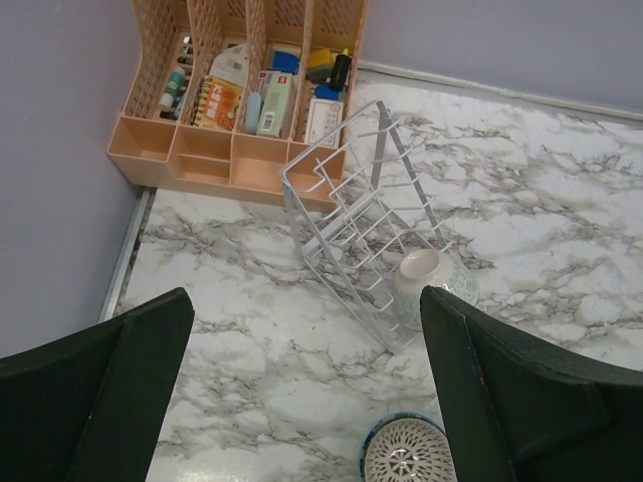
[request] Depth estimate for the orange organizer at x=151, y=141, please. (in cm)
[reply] About 59.0 centimeters from the camera.
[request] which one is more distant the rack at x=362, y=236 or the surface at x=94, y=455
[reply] The rack at x=362, y=236 is further away.
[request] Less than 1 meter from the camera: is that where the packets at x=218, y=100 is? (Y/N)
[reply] Y
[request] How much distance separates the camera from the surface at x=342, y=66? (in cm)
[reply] That's 66.9 centimeters.
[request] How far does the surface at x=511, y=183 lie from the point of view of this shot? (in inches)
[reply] Its depth is about 26.5 inches.
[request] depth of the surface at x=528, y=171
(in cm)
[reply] The surface at x=528, y=171 sits about 68.5 centimeters away.
